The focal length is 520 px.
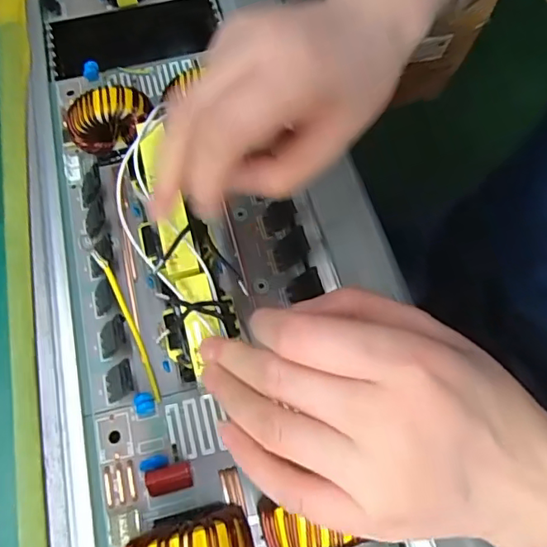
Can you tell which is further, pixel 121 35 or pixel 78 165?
pixel 121 35

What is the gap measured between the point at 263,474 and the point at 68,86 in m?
0.283

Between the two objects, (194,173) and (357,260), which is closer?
(194,173)

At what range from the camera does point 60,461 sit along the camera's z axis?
0.842 feet

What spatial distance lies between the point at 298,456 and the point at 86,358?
145 millimetres

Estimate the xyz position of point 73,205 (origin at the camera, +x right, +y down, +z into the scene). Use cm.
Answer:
(-12.6, -4.3, 31.0)

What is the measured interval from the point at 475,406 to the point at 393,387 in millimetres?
30

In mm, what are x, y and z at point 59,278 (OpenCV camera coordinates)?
(-124, 2, 291)

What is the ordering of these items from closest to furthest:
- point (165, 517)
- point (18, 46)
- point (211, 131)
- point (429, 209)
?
1. point (211, 131)
2. point (165, 517)
3. point (18, 46)
4. point (429, 209)

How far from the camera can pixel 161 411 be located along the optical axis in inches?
10.90

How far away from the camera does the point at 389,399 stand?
0.597 ft

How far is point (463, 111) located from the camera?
0.539 metres

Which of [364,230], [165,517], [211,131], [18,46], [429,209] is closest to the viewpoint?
[211,131]

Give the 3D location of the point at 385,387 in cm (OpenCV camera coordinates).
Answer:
(3.5, 3.5, 18.2)

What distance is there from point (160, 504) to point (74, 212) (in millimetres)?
166

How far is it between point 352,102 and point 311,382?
107mm

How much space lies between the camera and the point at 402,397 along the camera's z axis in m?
0.181

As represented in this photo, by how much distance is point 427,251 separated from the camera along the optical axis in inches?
17.96

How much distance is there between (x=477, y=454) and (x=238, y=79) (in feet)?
0.483

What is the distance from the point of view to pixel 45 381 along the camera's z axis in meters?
0.268

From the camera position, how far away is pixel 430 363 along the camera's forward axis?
18.4 centimetres

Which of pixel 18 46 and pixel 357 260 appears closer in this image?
pixel 357 260

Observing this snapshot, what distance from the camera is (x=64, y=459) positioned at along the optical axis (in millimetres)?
258
